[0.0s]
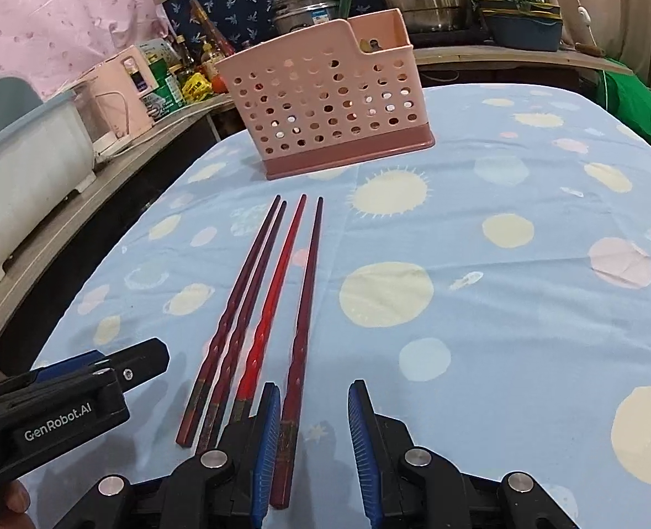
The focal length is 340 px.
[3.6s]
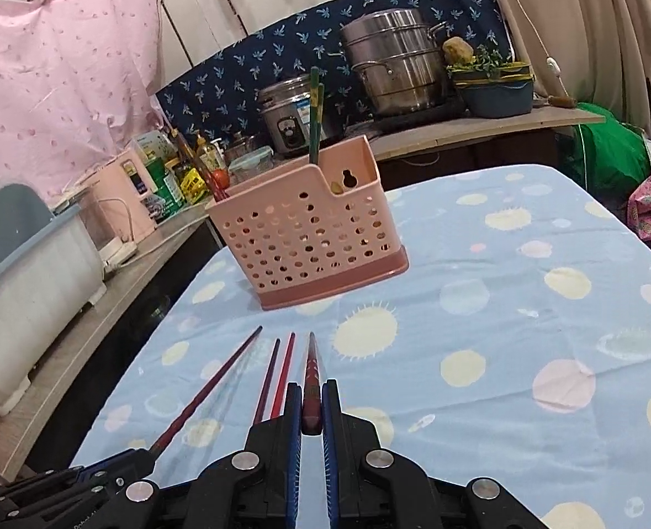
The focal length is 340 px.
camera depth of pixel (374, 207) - 34.6 centimeters.
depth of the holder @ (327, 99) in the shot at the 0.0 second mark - 30.3 centimeters.
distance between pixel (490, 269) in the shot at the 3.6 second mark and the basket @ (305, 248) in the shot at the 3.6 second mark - 19.5 centimeters.
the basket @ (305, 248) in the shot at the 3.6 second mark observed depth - 36.9 centimeters.
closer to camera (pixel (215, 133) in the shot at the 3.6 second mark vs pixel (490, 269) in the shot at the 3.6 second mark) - Pixel (490, 269) in the shot at the 3.6 second mark.
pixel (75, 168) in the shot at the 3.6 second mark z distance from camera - 82.9 centimeters.
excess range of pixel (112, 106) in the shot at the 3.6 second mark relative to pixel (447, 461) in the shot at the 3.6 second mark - 85.0 centimeters.
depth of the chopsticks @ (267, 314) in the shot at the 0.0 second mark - 20.3 centimeters.
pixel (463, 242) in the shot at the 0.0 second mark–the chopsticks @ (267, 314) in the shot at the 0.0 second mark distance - 13.1 centimeters.
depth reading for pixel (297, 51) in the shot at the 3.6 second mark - 115.6 centimeters.
